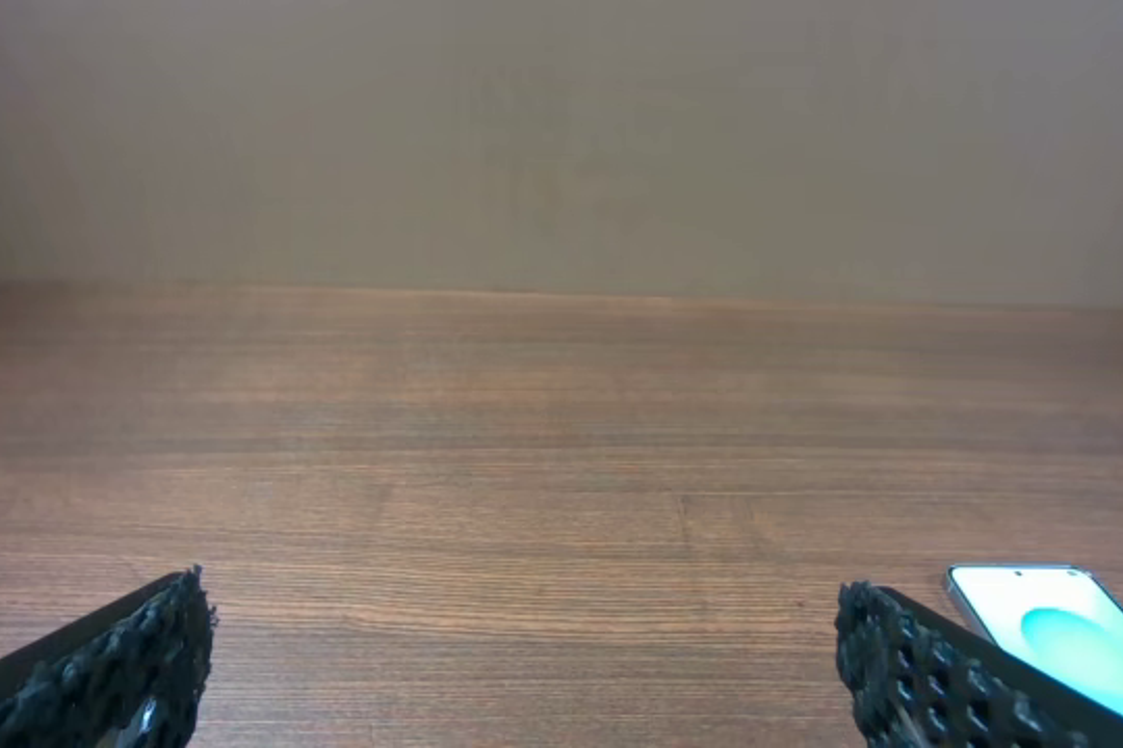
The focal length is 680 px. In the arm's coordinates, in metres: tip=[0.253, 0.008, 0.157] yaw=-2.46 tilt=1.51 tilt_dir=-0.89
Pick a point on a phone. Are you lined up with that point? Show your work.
Phone: pixel (1080, 632)
Going straight down, the gripper lands: below the image
Gap right in the image ≈ 0.245 m
Gap up in the image ≈ 0.136 m
Image right, in the arm's axes = (cos(yaw), sin(yaw)) = (cos(-2.46), sin(-2.46)) = (-0.777, -0.630)
Image up, in the arm's axes = (-sin(yaw), cos(yaw)) = (0.630, -0.777)
Move = gap right × image right + gap up × image up = 0.245 × (-0.777, -0.630) + 0.136 × (0.630, -0.777) = (-0.105, -0.260) m
Goal = tip + move = (0.253, 0.008) + (-0.105, -0.260) = (0.148, -0.252) m
Distance to move = √((-0.105)² + (-0.260)²) = 0.280 m
Lined up (within 0.02 m)? 0.280 ≥ 0.02, so no
